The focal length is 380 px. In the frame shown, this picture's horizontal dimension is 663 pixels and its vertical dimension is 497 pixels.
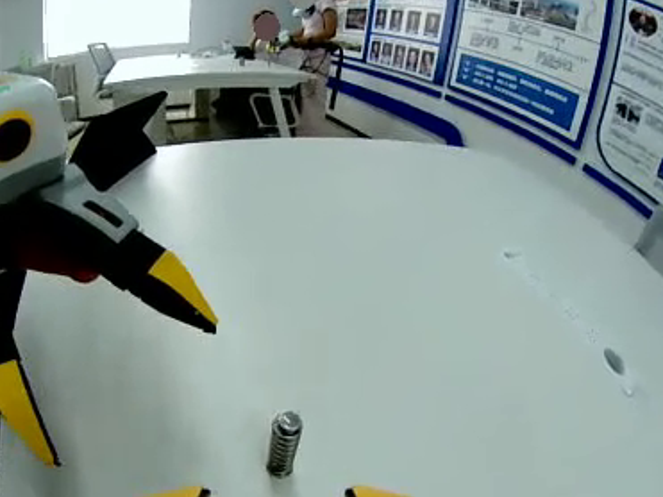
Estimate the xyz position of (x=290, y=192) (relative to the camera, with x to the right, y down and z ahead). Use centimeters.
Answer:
(-5.7, -8.1, 53.6)

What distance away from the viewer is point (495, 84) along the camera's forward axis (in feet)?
7.361

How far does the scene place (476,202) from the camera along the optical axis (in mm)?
647

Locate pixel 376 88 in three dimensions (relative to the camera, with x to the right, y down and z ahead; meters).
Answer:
(0.465, -1.557, 3.419)

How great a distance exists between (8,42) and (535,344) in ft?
15.866

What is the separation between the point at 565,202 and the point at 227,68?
1920mm

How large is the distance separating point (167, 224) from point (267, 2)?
14.510ft

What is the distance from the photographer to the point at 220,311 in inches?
12.11

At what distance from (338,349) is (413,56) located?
320.5 centimetres

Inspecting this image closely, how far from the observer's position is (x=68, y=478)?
0.507 ft

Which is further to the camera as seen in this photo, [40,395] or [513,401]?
[513,401]

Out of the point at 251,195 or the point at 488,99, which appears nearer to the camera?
the point at 251,195

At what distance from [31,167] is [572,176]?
7.836 feet

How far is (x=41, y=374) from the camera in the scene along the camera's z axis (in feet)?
0.694

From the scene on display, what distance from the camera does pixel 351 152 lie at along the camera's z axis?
750mm

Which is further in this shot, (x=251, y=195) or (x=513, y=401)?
(x=251, y=195)

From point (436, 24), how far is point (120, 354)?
10.402 ft

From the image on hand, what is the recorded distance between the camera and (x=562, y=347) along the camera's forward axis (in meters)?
0.350

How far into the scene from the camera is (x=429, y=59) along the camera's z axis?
2.735m

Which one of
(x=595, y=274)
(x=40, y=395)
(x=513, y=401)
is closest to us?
(x=40, y=395)

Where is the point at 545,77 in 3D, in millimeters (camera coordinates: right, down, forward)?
(1332, -1091, 1878)

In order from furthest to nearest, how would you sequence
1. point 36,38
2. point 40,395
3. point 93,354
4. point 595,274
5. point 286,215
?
point 36,38
point 595,274
point 286,215
point 93,354
point 40,395

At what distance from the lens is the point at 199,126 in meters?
3.359
